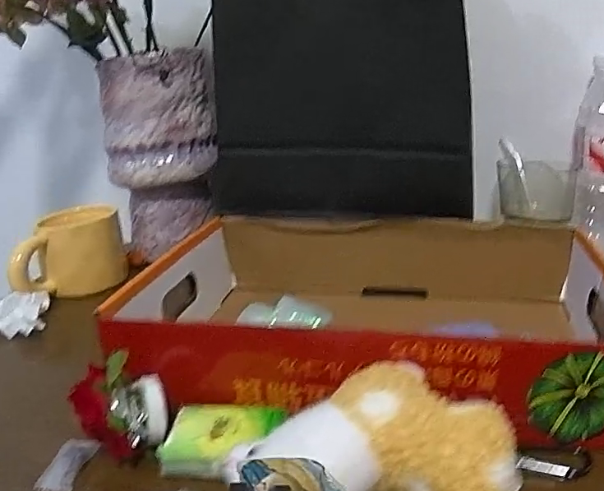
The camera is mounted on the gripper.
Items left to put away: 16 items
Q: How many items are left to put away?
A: There are 16 items left to put away.
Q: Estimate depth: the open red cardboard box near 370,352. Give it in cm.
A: Roughly 32.3 cm.
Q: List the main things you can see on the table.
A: Mug, vase, red box, plush toy, red rose, green packet, glass, plastic bottle
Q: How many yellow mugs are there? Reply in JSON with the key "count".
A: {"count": 1}
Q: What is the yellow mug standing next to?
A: The yellow mug is next to the stone-textured vase.
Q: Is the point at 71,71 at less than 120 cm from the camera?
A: Yes.
